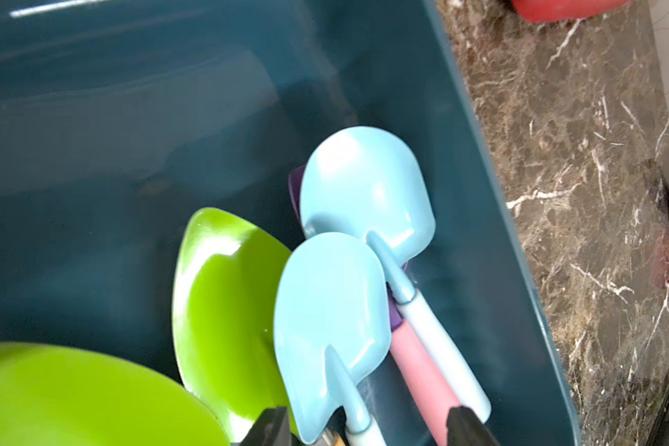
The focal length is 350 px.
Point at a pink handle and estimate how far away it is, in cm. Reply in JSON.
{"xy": [434, 396], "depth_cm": 20.4}
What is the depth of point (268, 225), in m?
0.17
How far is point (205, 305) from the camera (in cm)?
14.4
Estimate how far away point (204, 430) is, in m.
0.14
